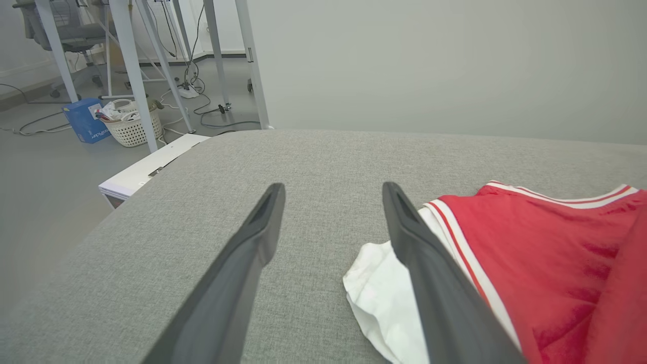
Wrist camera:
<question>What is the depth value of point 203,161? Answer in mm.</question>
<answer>Around 372 millimeters.</answer>
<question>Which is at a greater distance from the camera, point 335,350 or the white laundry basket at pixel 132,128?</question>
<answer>The white laundry basket at pixel 132,128 is farther.</answer>
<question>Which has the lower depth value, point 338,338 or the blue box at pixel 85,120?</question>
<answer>Point 338,338, I think.</answer>
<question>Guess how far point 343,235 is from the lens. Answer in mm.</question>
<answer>It's roughly 230 millimeters from the lens.</answer>
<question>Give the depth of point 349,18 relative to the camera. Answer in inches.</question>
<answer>20.5 inches.</answer>
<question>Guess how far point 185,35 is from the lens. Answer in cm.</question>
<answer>The camera is 209.6 centimeters from point 185,35.</answer>
